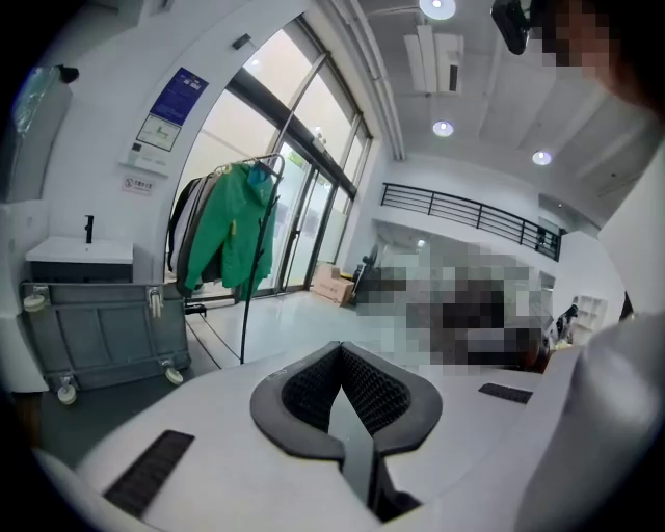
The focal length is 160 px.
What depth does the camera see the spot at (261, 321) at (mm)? About 1842 mm
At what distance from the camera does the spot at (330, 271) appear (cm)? About 337.8 cm
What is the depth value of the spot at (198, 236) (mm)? About 565 mm
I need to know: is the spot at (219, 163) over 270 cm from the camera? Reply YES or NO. NO
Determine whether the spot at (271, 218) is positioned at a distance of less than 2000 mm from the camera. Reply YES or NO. YES
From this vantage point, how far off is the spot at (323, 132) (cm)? About 235.5 cm
